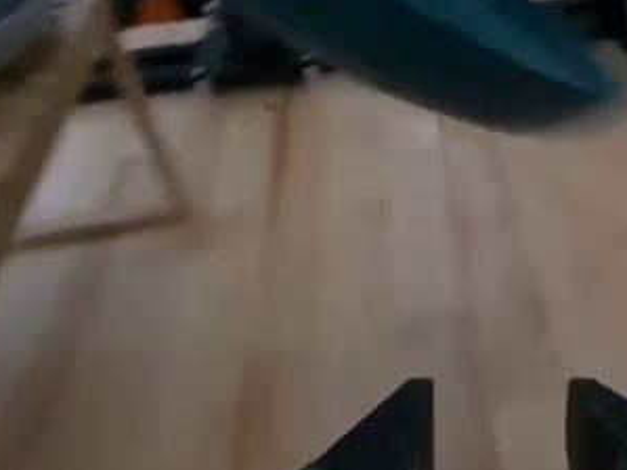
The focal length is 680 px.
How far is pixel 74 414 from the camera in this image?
42.0cm

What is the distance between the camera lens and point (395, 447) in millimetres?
77

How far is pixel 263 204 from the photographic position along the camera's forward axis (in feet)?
1.829

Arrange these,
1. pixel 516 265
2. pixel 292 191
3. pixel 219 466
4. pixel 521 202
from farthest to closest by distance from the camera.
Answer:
1. pixel 292 191
2. pixel 521 202
3. pixel 516 265
4. pixel 219 466

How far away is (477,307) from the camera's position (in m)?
0.420

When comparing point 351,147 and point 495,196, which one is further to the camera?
point 351,147

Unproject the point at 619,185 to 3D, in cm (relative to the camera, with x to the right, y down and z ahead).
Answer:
(23.2, -3.9, 48.9)

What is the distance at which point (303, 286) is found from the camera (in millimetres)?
470

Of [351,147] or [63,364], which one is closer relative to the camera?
[63,364]

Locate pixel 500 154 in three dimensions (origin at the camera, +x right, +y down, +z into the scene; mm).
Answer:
(154, -68, 553)

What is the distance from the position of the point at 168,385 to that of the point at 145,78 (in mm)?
418

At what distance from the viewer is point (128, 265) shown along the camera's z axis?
0.526m

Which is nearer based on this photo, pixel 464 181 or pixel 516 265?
pixel 516 265

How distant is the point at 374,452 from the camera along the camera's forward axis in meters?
0.076

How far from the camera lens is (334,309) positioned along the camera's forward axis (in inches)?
17.58

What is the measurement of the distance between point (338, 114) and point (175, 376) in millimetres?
319

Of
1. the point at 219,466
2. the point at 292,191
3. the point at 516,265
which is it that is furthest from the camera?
the point at 292,191

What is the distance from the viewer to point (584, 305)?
403 millimetres

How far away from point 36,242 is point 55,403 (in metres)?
0.176

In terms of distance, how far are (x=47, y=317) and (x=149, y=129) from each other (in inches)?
5.83

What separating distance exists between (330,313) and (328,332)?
17mm

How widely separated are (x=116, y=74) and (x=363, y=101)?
0.242 m

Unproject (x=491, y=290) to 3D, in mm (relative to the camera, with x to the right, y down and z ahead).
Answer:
(116, 36, 430)
